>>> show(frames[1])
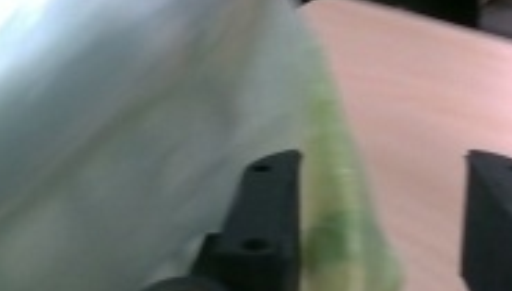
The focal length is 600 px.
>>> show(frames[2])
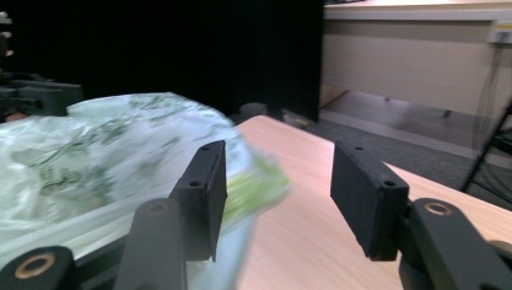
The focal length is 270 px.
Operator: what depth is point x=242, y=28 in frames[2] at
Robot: About 161.2 cm
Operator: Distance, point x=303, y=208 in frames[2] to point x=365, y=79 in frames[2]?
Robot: About 140.7 cm
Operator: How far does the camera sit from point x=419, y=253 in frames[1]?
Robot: About 34.8 cm
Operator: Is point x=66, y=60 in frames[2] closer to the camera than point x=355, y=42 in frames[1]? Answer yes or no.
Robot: No
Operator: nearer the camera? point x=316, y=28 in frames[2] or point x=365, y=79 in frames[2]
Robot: Point x=316, y=28 in frames[2]
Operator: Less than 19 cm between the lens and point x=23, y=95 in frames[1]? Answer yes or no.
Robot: Yes
